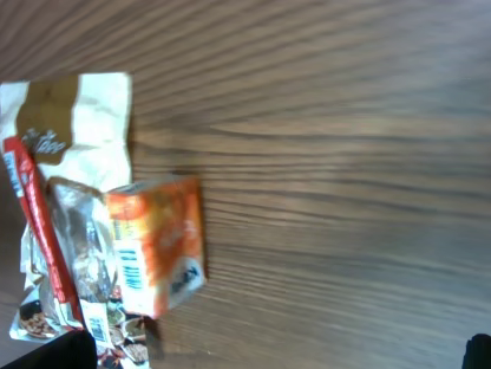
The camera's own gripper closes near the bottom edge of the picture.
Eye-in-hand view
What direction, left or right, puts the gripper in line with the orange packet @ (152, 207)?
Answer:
left
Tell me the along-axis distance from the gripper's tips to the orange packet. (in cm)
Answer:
11.4 centimeters
